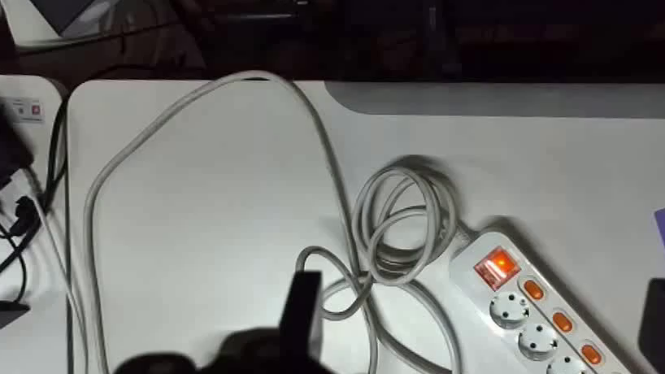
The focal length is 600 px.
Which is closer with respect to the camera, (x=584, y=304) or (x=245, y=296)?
(x=584, y=304)

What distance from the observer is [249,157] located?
2.205ft

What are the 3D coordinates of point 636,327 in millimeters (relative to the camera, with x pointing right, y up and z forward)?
(310, -143, 581)

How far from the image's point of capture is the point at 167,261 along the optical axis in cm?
70.4

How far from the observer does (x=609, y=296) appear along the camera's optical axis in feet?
1.92

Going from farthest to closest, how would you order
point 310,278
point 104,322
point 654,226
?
1. point 104,322
2. point 654,226
3. point 310,278

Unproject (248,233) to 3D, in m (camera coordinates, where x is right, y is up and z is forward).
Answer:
(-0.094, -0.053, 0.677)

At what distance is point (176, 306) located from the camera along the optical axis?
0.70 m

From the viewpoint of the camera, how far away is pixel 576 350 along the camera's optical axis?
0.57 meters

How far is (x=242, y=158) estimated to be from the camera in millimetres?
674

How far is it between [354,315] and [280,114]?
235mm

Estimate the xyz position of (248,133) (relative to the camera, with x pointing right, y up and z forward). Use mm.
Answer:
(-92, 58, 671)

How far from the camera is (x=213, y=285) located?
691mm

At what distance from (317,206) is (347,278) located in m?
0.09

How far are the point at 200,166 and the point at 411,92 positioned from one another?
25.1cm

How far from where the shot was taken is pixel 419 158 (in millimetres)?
625

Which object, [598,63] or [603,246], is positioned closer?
[603,246]

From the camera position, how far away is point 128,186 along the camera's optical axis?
0.71 meters

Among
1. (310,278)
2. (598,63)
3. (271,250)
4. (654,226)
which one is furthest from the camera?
(598,63)

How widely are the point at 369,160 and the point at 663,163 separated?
29.3 centimetres

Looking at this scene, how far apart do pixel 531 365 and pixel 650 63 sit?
76.8 cm

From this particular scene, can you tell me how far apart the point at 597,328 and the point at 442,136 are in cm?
25.4

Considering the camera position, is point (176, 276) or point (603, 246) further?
point (176, 276)
